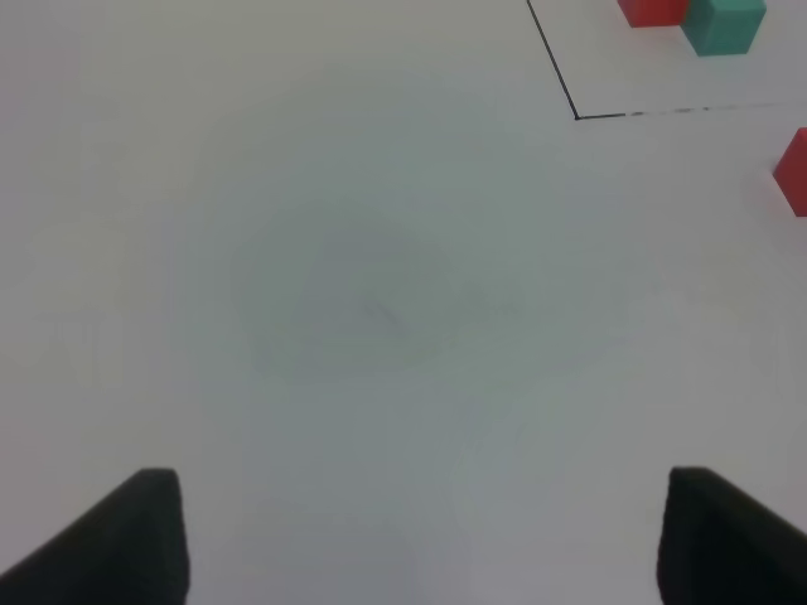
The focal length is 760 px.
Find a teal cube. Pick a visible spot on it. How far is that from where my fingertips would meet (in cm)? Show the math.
Where the fingertips would meet: at (431, 493), depth: about 12.4 cm
Teal cube: at (719, 25), depth: about 54.5 cm
Forward = object depth - fingertip depth = 54.5 - 12.4 = 42.1 cm
Right of the fingertips: about 21.5 cm
Down from the fingertips: about -22.9 cm
Straight-line distance = sqrt(forward^2 + right^2 + down^2) = sqrt(42.1^2 + 21.5^2 + (-22.9)^2) = 52.5 cm
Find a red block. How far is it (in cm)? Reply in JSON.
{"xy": [786, 179], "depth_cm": 47.7}
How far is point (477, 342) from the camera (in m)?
0.407
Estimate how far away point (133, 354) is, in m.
0.395
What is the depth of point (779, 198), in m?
0.480
